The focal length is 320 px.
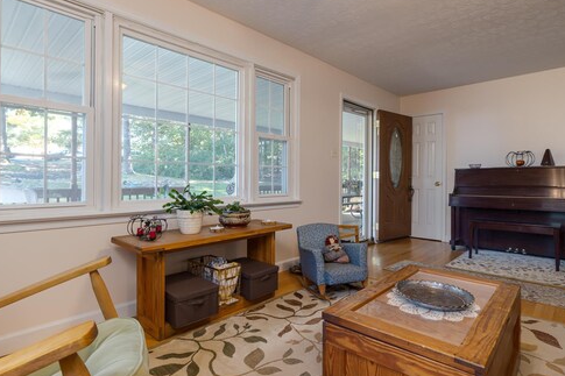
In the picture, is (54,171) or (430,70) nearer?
(54,171)

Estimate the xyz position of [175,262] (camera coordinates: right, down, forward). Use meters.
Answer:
(-0.94, 0.65, 2.75)

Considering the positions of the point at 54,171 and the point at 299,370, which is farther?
the point at 54,171

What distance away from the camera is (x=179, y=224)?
2489mm

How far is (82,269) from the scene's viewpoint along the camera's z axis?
1.43 meters

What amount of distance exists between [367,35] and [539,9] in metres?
1.55

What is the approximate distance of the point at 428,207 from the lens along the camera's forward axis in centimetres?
568

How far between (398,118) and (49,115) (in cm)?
497

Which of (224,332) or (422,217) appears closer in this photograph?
(224,332)

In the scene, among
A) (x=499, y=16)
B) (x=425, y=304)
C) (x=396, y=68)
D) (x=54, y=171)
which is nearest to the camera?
(x=425, y=304)

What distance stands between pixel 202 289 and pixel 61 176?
4.22 feet

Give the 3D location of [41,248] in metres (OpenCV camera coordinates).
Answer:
(-1.59, 0.40, 2.09)

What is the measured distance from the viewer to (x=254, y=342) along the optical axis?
6.88ft

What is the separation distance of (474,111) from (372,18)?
10.0 ft

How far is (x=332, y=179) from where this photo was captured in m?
4.42

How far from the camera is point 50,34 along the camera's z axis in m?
2.22

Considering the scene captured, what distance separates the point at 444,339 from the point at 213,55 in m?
2.94

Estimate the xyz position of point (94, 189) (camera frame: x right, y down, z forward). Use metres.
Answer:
(-1.40, 0.01, 2.37)

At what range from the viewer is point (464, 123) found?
208 inches

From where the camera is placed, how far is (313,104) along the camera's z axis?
13.5ft

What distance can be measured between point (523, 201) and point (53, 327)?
17.1 feet

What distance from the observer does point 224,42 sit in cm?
315

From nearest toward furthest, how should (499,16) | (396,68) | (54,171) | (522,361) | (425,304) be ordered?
1. (425,304)
2. (522,361)
3. (54,171)
4. (499,16)
5. (396,68)
